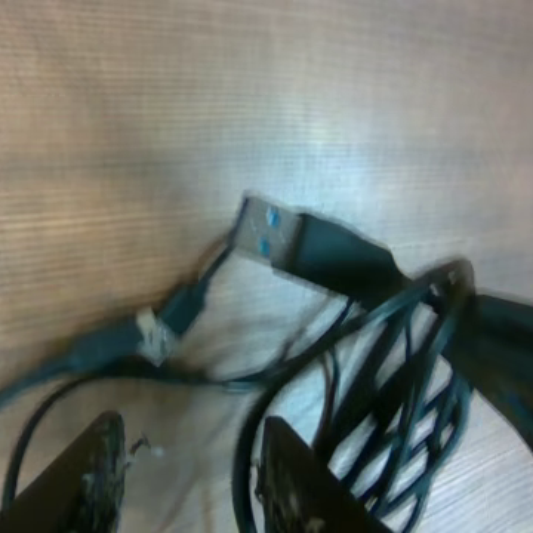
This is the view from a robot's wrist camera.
**Suppose a hand passes sideways just in front of the lens, blocking the flat plug at pixel <271, 234> later than the small pale connector at pixel <156, 333>. From which side, right or left, did it enter?**
left

**Someone ordered these by distance from the lens, farthest first: the small pale connector at pixel <156, 333>, then the flat plug at pixel <271, 234>. Is that wrong or correct?**
correct

**With image x growing to the right, if the target is the small pale connector at pixel <156, 333> and the gripper is at the flat plug at pixel <271, 234>, is the error (target x minus gripper x) negative or positive?**
negative

